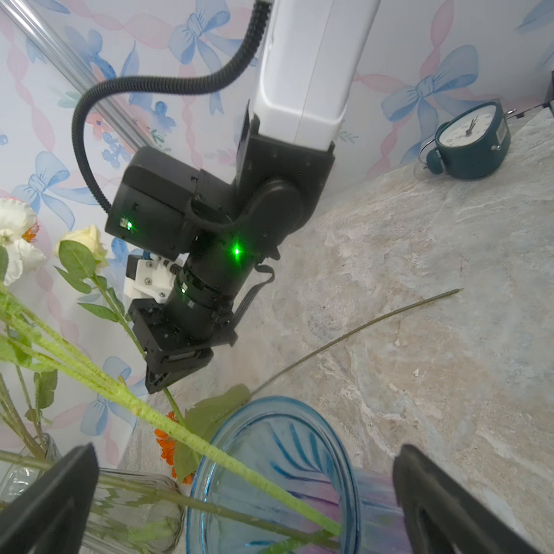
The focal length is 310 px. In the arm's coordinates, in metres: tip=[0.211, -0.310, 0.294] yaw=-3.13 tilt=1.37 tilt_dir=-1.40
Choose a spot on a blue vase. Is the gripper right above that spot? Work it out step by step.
Blue vase: pixel (268, 402)
Going straight down, the gripper lands at: (350, 514)
Offset right in the picture ≈ -0.032 m
Offset up in the picture ≈ 0.055 m
Picture right, in the arm's axes = (cos(yaw), sin(yaw)) = (cos(-3.13), sin(-3.13)) = (-1.000, -0.012)
Picture up, in the arm's axes = (-sin(yaw), cos(yaw)) = (0.012, -1.000)
Move = offset right × picture right + offset up × picture up = -0.032 × (-1.000, -0.012) + 0.055 × (0.012, -1.000) = (0.033, -0.055) m
Target = tip + move = (0.211, -0.310) + (0.033, -0.055) = (0.244, -0.365) m
Length of the move = √(0.033² + (-0.055)²) = 0.064 m
Lined up (within 0.02 m)? 0.064 ≥ 0.02, so no
